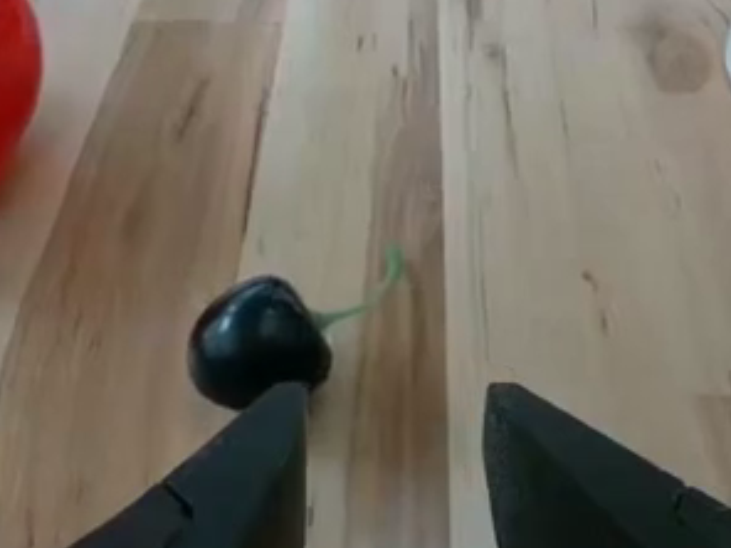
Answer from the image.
Input: Less than 10 cm from the camera: is that where the point at column 712, row 107 is?
Options: No | Yes
Output: No
Input: Less than 30 cm from the camera: is that where the black cherry near column 260, row 339 is?
Options: No | Yes
Output: Yes
Input: Less than 46 cm from the camera: is that where the point at column 55, row 188 is?
Options: No | Yes
Output: Yes
Input: Less than 10 cm from the camera: is that where the point at column 621, row 285 is?
Options: No | Yes
Output: No
Input: Less than 7.1 cm from the camera: is that where the point at column 401, row 373 is?
Options: No | Yes
Output: No
Input: Less than 7.3 cm from the camera: is that where the point at column 672, row 257 is?
Options: No | Yes
Output: No
Input: How far away from the viewer does the point at column 668, row 517 sit?
Options: 3 cm | 1 cm | 7 cm
Output: 7 cm
Input: So is the point at column 542, row 277 further from the camera than 13 cm, would you say?
Options: Yes | No
Output: Yes
